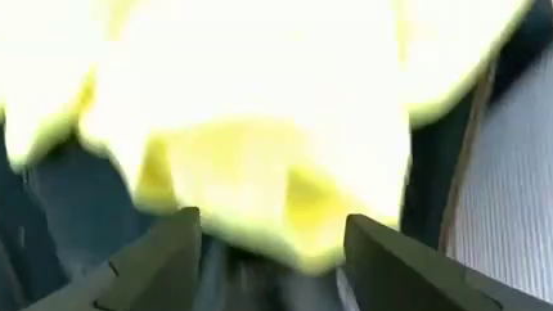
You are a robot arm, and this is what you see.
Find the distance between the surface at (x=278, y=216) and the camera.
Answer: It's roughly 5.8 in from the lens.
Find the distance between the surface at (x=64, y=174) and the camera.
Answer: It's roughly 8.2 in from the lens.
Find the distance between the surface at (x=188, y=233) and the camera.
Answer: It's roughly 3.7 in from the lens.
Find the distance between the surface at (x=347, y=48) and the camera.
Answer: It's roughly 6.3 in from the lens.
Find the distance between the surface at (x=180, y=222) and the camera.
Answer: It's roughly 3.7 in from the lens.
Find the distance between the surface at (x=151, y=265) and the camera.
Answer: It's roughly 2.8 in from the lens.
